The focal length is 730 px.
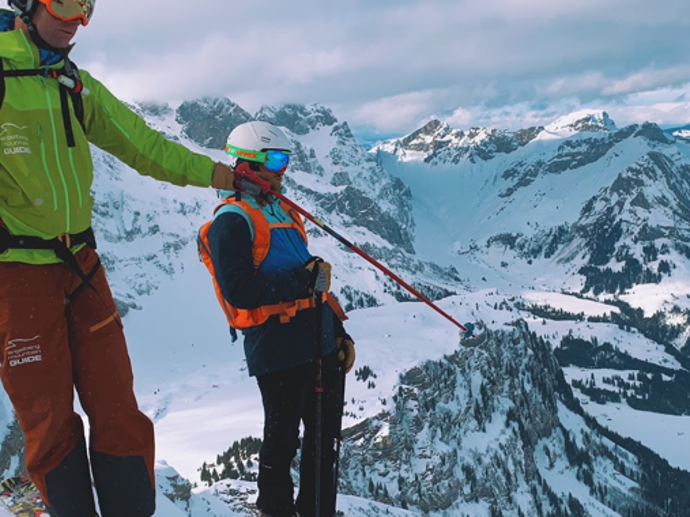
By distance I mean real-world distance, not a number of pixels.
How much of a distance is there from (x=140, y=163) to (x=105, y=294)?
5.17 feet

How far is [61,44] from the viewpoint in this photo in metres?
6.17

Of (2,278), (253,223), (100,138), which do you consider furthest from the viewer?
(253,223)

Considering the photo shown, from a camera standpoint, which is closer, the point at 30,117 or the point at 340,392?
the point at 30,117

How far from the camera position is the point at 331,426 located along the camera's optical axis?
8958mm

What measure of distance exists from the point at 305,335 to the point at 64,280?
304 cm

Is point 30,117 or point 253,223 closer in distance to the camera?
point 30,117

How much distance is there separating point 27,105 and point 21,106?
54 millimetres

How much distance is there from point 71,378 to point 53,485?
87 cm

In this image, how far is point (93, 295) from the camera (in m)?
6.26

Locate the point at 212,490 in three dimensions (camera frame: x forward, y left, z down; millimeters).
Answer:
(55099, 9781, 17297)

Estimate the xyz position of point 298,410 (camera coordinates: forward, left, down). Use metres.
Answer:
(8.63, 0.54, 1.79)

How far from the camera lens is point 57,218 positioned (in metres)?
5.93

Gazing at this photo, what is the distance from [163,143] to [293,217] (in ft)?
5.86

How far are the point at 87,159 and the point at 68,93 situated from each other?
23.0 inches

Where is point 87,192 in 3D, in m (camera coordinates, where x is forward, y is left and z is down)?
(6.44, 2.21, -0.57)

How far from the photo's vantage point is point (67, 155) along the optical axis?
238 inches

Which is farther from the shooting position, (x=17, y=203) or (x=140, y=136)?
(x=140, y=136)

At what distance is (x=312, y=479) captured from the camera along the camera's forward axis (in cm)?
896

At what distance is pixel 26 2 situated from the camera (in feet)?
19.9

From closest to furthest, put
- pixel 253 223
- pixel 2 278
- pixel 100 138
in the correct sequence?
pixel 2 278 → pixel 100 138 → pixel 253 223

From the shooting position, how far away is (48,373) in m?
5.83

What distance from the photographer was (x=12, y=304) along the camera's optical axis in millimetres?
5700
